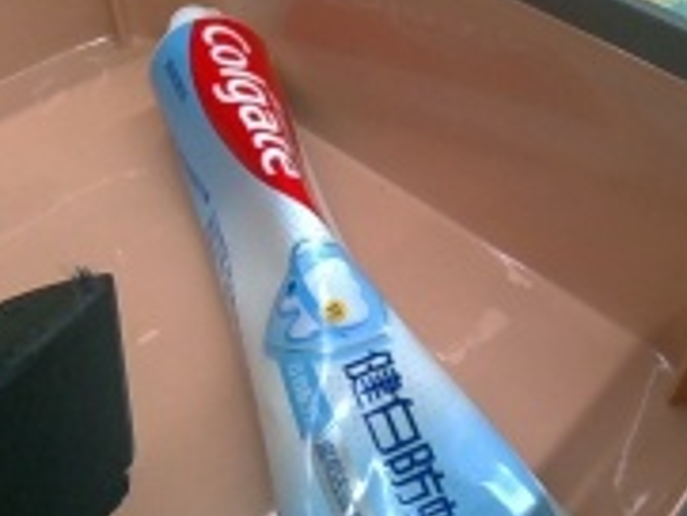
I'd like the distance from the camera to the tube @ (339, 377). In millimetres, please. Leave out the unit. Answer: 175
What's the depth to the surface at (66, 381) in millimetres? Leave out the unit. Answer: 79
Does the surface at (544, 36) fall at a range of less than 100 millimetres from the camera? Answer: no
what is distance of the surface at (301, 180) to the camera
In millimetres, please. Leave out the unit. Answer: 204
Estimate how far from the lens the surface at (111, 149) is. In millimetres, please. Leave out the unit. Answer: 270
